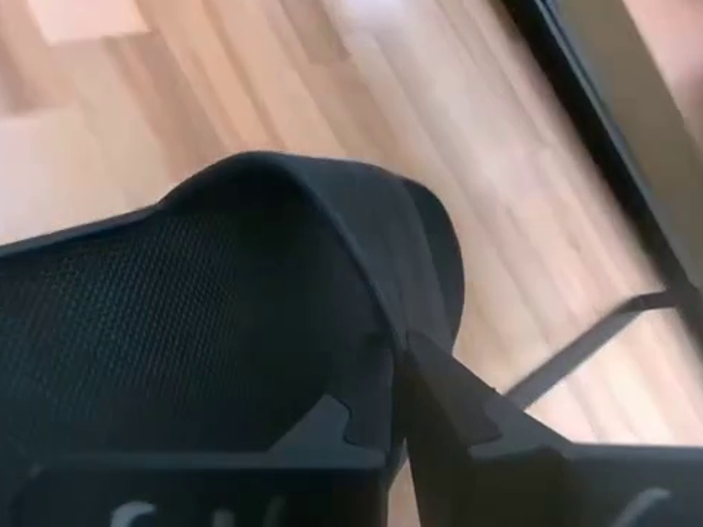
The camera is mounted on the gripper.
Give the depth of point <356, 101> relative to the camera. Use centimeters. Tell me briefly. Close to 24.9 cm.
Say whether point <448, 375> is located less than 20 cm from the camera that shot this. yep
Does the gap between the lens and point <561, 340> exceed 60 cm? nope
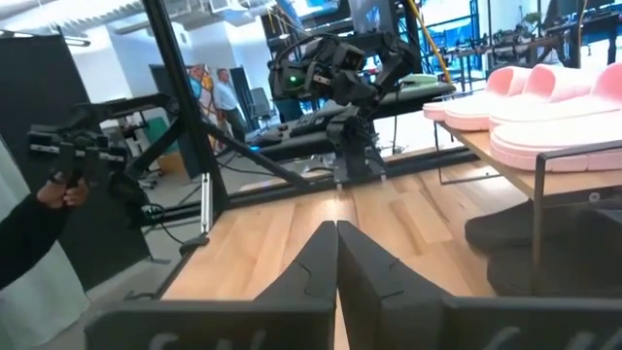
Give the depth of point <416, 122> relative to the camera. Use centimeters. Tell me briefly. Close to 102.9 cm.
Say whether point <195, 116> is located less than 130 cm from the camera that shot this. yep
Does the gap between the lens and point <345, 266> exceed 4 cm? yep
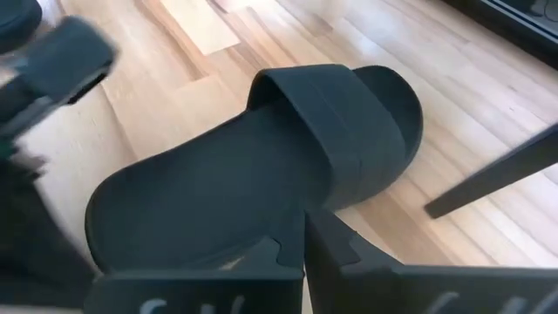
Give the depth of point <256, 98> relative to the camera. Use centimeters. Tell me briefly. Close to 19.3 cm.
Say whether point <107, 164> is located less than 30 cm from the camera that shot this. yep
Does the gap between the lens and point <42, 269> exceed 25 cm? nope
